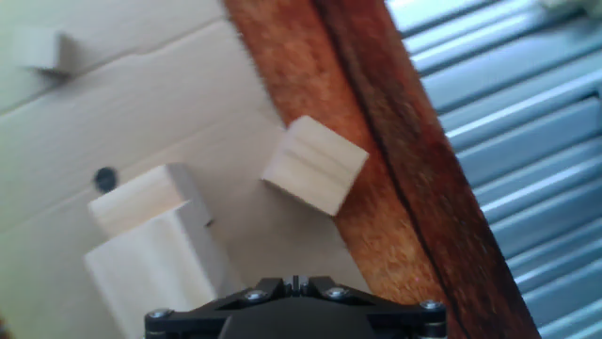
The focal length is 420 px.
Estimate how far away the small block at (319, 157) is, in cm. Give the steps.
Actual size ≈ 5.8 cm
Edges: (298, 197), (334, 132)
Size in the image = √((334 - 298)² + (197 - 132)²) = 74 px
Distance from the camera = focal length · actual size / size in the image = 420 · 5.8 / 74 = 32.9 cm
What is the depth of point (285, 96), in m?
0.388
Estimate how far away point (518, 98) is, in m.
0.408
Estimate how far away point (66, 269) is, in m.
0.374
